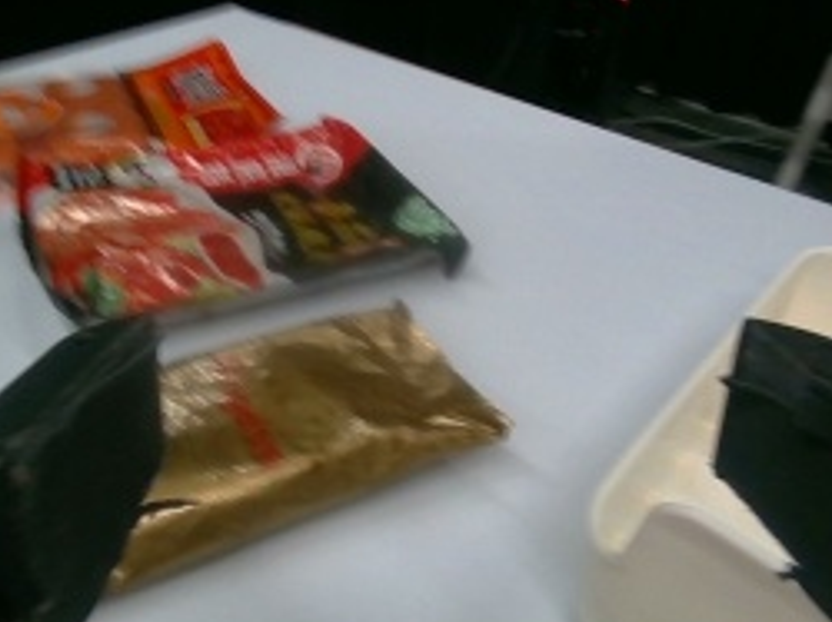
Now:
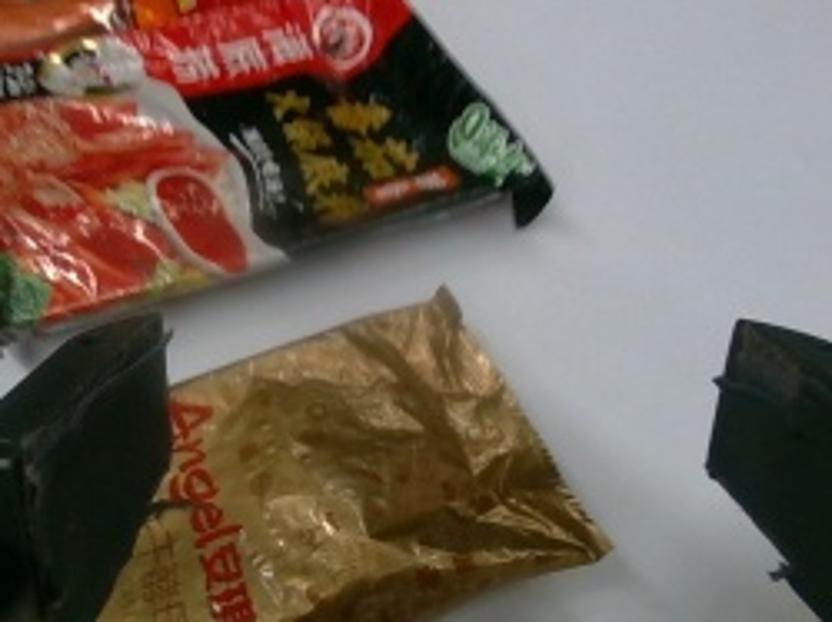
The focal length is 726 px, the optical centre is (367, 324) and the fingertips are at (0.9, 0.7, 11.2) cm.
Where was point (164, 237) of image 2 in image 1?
[206, 267]
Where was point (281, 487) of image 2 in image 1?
[295, 399]
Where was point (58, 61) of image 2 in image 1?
[118, 169]
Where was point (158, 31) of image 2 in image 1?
[187, 155]
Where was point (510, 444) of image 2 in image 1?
[446, 386]
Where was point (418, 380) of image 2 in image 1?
[383, 353]
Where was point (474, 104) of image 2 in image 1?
[414, 197]
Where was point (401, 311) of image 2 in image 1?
[370, 312]
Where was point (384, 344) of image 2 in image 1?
[360, 332]
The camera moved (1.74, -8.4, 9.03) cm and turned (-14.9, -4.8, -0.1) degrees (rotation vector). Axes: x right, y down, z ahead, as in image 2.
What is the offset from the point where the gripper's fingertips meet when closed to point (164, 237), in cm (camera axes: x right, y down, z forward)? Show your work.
Match in image 1: (206, 267)
Lens distortion: small
With the camera's turn undone = (206, 267) rotated by (14.9, 4.8, 0.1) degrees = (262, 71)
Shift in y = 71 - 237 = -166 px
Pixels from centre = 71 - 324 = -253 px
Depth = (focal length * move down - pixels from centre * move ahead) / shift = (726 * (-8.4) - (-253) * 9.03) / (-166) = (-6098.4 - (-2284.59)) / (-166) = -3813.81 / (-166) = 23.0 cm
Right of the camera = (x - centre x) * depth / focal length = (164 - 367) * 23.0 / 726 = -6.4 cm
Down from the camera = (y - centre y) * depth / focal length = (237 - 324) * 23.0 / 726 = -2.8 cm
From the fingertips = (right, down, depth) - fingertips = (-6.4, -2.8, 23.0) - (0.9, 0.7, 11.2) = (-7.3, -3.5, 11.8) cm
Between the fingers? no
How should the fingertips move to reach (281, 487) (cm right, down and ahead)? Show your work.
Match in image 1: (295, 399)
Lens distortion: small
With the camera's turn undone = (295, 399) rotated by (14.9, 4.8, 0.1) degrees = (356, 209)
Shift in y = 209 - 487 = -278 px
Pixels from centre = 209 - 324 = -115 px
Depth = (focal length * move down - pixels from centre * move ahead) / shift = (726 * (-8.4) - (-115) * 9.03) / (-278) = (-6098.4 - (-1038.45)) / (-278) = -5059.95 / (-278) = 18.2 cm
Right of the camera = (x - centre x) * depth / focal length = (281 - 367) * 18.2 / 726 = -2.2 cm
Down from the camera = (y - centre y) * depth / focal length = (487 - 324) * 18.2 / 726 = 4.1 cm
From the fingertips = (right, down, depth) - fingertips = (-2.2, 4.1, 18.2) - (0.9, 0.7, 11.2) = (-3.1, 3.4, 7.0) cm
Between the fingers? no
